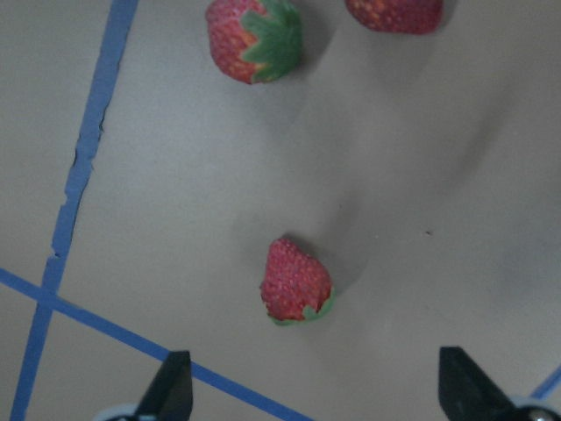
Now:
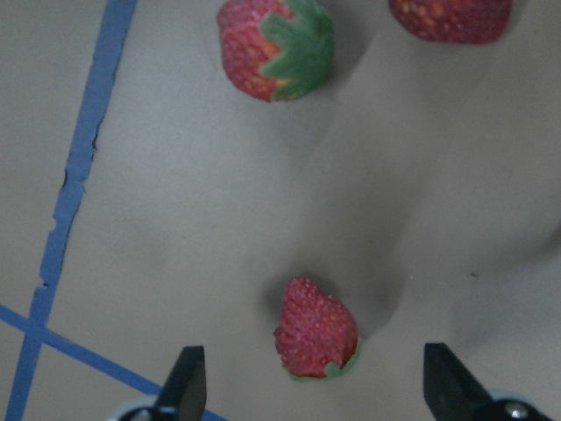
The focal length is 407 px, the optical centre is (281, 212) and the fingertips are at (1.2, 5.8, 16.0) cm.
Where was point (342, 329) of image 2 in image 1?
[317, 278]
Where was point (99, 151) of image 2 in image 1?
[105, 131]
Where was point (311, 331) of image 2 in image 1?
[291, 280]
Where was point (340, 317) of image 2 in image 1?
[315, 269]
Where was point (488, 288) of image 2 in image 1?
[442, 244]
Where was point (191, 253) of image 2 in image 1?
[187, 222]
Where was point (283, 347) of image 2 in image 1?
[267, 296]
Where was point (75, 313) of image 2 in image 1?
[84, 280]
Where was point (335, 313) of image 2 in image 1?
[311, 266]
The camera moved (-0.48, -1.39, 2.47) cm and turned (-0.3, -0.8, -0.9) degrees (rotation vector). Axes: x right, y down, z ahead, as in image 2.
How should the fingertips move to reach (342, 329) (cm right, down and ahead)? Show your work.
In image 1: (317, 278)
Lens distortion: small
Corrected for the turn = (317, 278) rotated by (0.3, 0.8, 0.9) degrees = (322, 277)
Disparity in y = 277 - 329 = -52 px
Pixels from centre = 277 - 212 = 65 px
Depth = (focal length * move down - pixels from centre * move ahead) / disparity = (407 * (-1.39) - 65 * 2.47) / (-52) = (-565.73 - 160.55) / (-52) = -726.28 / (-52) = 14.0 cm
Right of the camera = (x - centre x) * depth / focal length = (342 - 281) * 14.0 / 407 = 2.1 cm
Down from the camera = (y - centre y) * depth / focal length = (329 - 212) * 14.0 / 407 = 4.0 cm
From the fingertips = (right, down, depth) - fingertips = (2.1, 4.0, 14.0) - (1.2, 5.8, 16.0) = (0.9, -1.8, -2.0) cm
Between the fingers? no
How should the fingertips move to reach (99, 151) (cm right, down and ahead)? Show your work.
In image 1: (105, 131)
Lens distortion: small
Corrected for the turn = (105, 131) rotated by (0.3, 0.8, 0.9) degrees = (113, 127)
Disparity in y = 127 - 151 = -24 px
Pixels from centre = 127 - 212 = -85 px
Depth = (focal length * move down - pixels from centre * move ahead) / disparity = (407 * (-1.39) - (-85) * 2.47) / (-24) = (-565.73 - (-209.95)) / (-24) = -355.78 / (-24) = 14.8 cm
Right of the camera = (x - centre x) * depth / focal length = (99 - 281) * 14.8 / 407 = -6.6 cm
Down from the camera = (y - centre y) * depth / focal length = (151 - 212) * 14.8 / 407 = -2.2 cm
From the fingertips = (right, down, depth) - fingertips = (-6.6, -2.2, 14.8) - (1.2, 5.8, 16.0) = (-7.8, -8.0, -1.2) cm
Between the fingers? no
